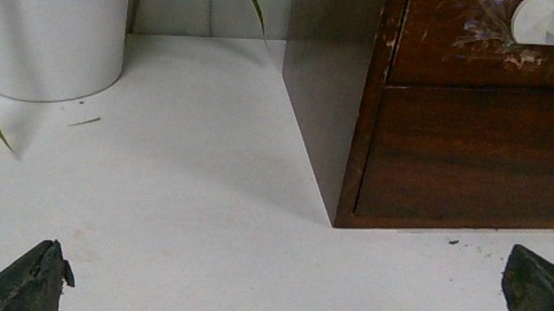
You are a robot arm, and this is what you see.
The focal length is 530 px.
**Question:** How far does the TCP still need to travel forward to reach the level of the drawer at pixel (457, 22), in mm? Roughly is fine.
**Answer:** around 219mm

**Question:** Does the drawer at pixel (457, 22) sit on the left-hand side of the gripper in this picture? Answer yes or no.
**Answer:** no

